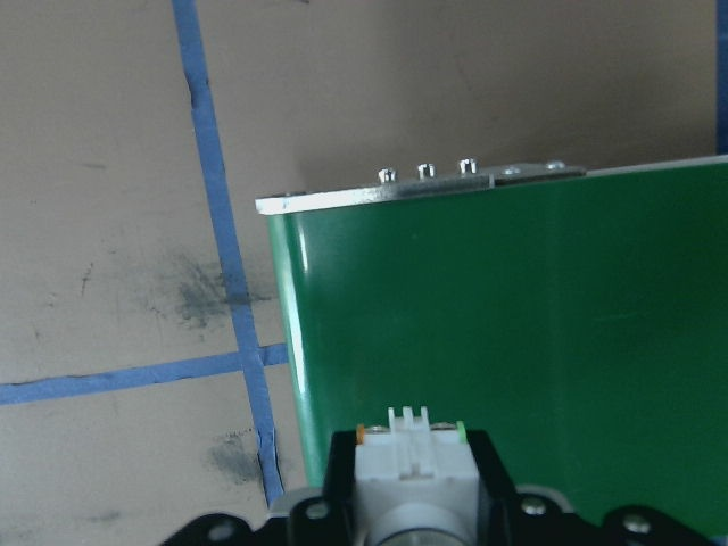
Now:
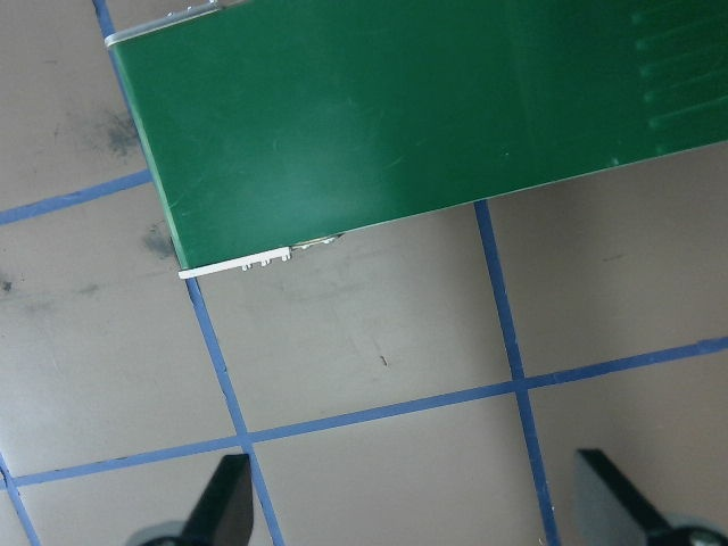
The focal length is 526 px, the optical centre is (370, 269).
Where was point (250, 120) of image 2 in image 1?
[503, 369]
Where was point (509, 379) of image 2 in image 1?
out of view
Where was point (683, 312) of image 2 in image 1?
out of view
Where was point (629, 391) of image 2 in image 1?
out of view
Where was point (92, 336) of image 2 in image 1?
out of view
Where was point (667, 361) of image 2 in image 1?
out of view
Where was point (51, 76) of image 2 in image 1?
[92, 190]
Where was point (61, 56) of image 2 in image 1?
[116, 160]
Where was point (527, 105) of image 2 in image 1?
out of view
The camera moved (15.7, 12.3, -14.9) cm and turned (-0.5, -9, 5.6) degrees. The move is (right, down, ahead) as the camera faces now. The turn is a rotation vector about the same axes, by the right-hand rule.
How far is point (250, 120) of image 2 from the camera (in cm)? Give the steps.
Same point in image 1: (503, 369)
Lens distortion: small
Corrected for the turn = (503, 369) rotated by (0.5, 9, -5.6) degrees = (605, 351)
Parallax in x = 605 − 250 = 355 px
Pixels from centre = 605 − 370 = 235 px
Depth = (focal length × move right − pixels from centre × move ahead) / parallax = (526 × 15.7 − 235 × (-14.9)) / 355 = (8258.2 − (-3501.5)) / 355 = 11759.7 / 355 = 33.1 cm
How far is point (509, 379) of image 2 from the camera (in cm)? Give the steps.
Same point in image 1: out of view, so can't triangulate
Depth ≈ 42.7 cm
